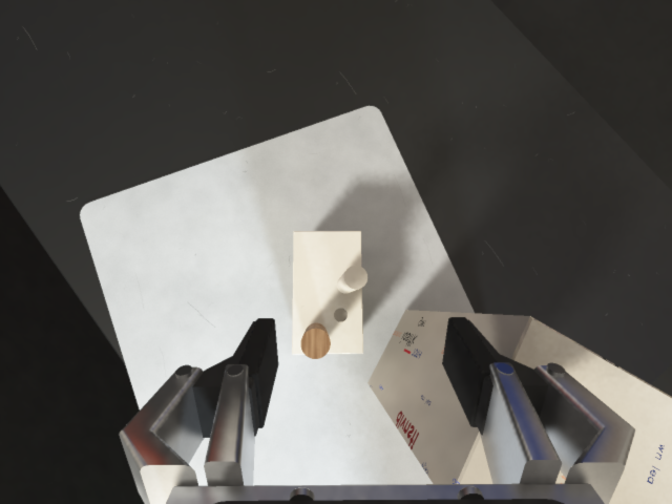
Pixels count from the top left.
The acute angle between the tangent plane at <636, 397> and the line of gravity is 90°.
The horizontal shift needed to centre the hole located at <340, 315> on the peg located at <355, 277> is 21 mm.
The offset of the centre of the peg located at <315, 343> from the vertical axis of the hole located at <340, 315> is 21 mm.
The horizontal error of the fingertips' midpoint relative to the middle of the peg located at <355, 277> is 29 mm.
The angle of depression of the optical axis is 80°.
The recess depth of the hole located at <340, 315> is 5 mm.
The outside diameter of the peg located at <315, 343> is 16 mm.
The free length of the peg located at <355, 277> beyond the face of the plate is 61 mm.
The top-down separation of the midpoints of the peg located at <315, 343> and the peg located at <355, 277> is 39 mm.
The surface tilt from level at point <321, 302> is 0°.
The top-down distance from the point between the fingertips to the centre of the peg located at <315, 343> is 19 mm.
